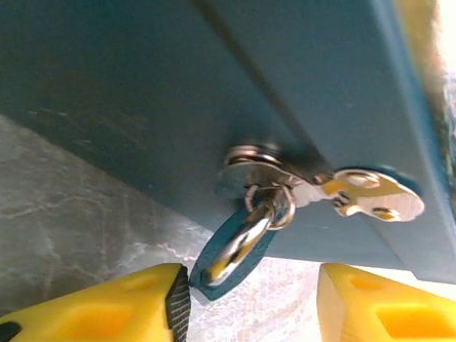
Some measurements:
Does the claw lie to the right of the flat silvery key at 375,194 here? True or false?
False
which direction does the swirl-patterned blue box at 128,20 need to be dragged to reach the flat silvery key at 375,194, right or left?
right
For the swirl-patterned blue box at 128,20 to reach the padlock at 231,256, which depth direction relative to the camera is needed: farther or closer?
farther
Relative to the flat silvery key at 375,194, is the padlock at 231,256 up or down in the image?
down
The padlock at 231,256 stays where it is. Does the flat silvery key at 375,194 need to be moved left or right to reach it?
left
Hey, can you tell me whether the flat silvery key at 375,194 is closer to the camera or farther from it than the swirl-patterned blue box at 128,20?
farther
